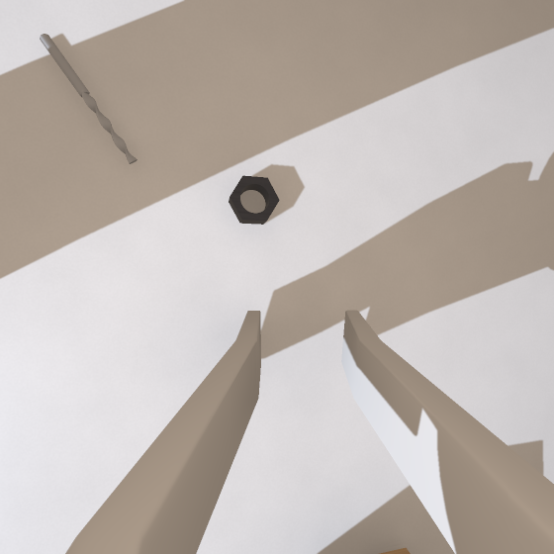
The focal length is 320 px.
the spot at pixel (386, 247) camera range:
13.7 cm
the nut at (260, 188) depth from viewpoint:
12.0 cm
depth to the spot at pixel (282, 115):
12.7 cm
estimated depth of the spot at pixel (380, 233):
13.6 cm
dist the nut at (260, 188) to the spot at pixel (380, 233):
5.5 cm
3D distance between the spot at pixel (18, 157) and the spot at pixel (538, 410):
24.4 cm
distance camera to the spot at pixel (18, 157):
10.8 cm
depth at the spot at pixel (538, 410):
15.4 cm
